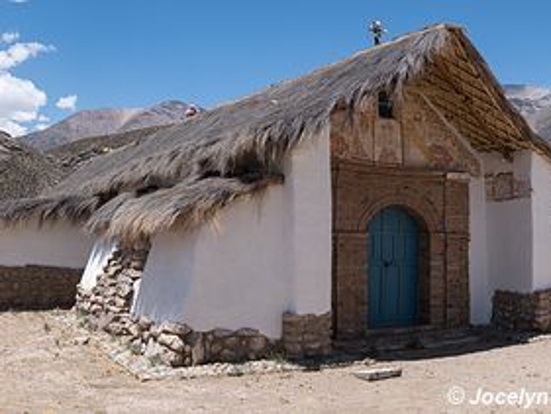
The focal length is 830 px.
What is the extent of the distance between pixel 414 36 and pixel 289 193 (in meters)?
2.86

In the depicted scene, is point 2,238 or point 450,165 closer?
point 450,165

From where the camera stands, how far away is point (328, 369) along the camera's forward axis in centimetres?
887

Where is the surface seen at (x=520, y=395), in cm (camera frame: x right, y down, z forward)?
(218, 167, 745)

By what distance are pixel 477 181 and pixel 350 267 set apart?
286 cm

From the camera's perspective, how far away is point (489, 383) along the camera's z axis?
805 cm

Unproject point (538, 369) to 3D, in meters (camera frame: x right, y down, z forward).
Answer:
(2.74, 1.70, 8.74)

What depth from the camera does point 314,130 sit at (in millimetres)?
9096

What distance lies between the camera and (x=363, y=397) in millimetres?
7490

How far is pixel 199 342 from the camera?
8.96 metres

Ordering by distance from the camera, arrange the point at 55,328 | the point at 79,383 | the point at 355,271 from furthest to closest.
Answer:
the point at 55,328
the point at 355,271
the point at 79,383

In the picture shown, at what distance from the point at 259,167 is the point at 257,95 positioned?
473cm

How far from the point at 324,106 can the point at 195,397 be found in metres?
3.59

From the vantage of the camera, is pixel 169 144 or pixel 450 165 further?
pixel 169 144

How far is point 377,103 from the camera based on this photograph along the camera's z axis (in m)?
10.7

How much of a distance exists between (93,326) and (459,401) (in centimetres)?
660

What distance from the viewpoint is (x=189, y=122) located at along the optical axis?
648 inches

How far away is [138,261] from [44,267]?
5.57m

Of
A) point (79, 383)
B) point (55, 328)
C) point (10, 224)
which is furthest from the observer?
point (10, 224)

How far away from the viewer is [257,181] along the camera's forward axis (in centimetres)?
919

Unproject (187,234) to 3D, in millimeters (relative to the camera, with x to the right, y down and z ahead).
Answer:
(-971, 302, 9154)

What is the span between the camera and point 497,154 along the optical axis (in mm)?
12121

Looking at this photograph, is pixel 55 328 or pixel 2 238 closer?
pixel 55 328
